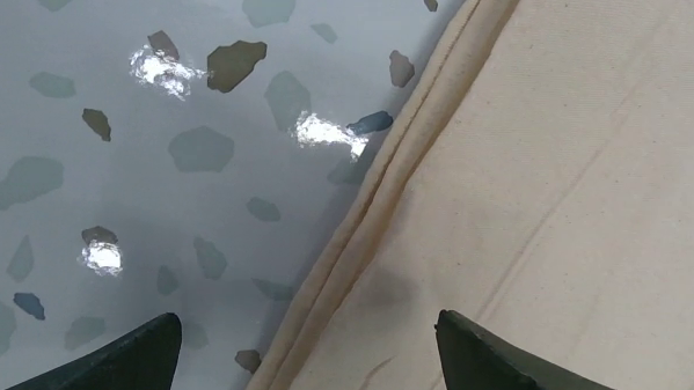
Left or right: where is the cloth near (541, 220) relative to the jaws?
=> Right
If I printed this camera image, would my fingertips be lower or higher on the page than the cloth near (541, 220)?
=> Lower
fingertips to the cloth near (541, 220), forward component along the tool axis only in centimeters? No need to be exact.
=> 4cm
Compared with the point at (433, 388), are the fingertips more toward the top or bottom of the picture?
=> Top
